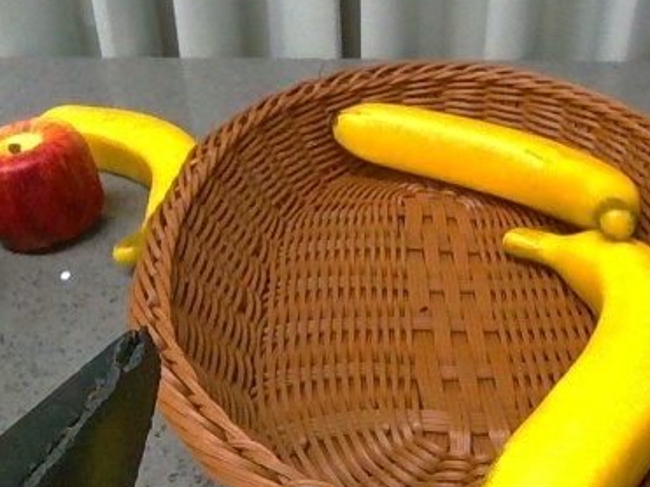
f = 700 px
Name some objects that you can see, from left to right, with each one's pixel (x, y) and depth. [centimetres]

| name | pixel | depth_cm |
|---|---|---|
| yellow banana | [146, 149] | 42.3 |
| yellow banana | [575, 186] | 35.9 |

